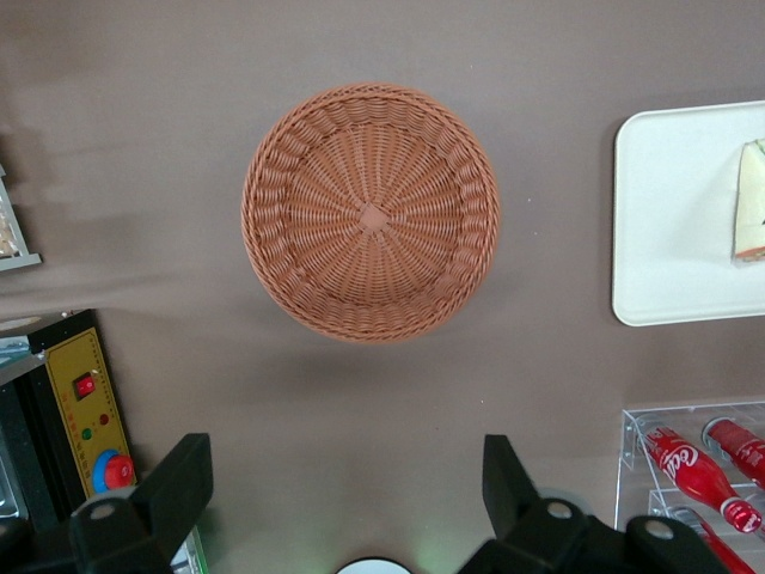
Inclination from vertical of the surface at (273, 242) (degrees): 34°
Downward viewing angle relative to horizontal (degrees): 78°
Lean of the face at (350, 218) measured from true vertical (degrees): 86°
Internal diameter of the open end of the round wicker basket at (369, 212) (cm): 27 cm
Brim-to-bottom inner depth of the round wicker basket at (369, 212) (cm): 4 cm
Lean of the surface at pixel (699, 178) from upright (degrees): 90°
